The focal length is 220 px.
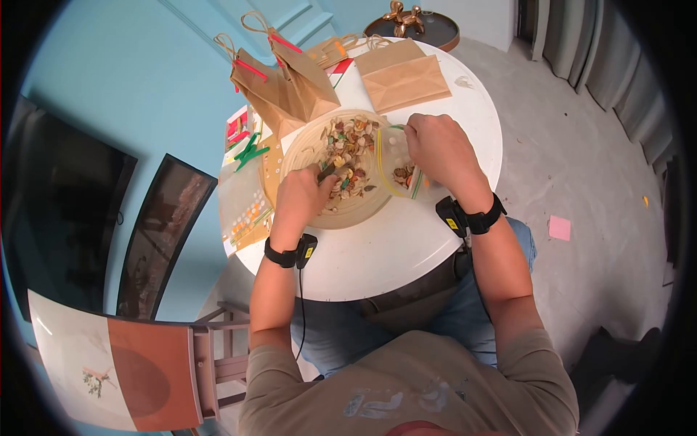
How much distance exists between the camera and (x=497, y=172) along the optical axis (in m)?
0.38

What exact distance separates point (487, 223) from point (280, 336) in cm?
40.7

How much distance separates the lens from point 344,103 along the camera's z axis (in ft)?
1.91

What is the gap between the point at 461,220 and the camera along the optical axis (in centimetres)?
29.8

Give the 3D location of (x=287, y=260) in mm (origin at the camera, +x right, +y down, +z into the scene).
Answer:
(-94, 85, 384)

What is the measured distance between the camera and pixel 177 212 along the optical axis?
0.99 m

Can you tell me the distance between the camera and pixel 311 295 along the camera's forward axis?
1.529 feet

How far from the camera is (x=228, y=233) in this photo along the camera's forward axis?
614mm

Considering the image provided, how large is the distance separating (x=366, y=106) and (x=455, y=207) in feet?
1.26

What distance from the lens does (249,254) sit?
0.56m

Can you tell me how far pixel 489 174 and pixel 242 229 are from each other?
2.069 feet

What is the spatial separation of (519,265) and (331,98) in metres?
0.59

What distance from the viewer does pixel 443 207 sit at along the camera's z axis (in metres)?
0.31

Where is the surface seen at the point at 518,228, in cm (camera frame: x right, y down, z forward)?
(36.1, 3.3, 34.4)

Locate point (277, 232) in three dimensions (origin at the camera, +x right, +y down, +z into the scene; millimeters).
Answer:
(-110, 35, 379)

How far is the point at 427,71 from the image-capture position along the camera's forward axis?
45.0 cm

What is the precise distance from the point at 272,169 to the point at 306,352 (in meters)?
0.52

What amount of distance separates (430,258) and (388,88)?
41.7 centimetres
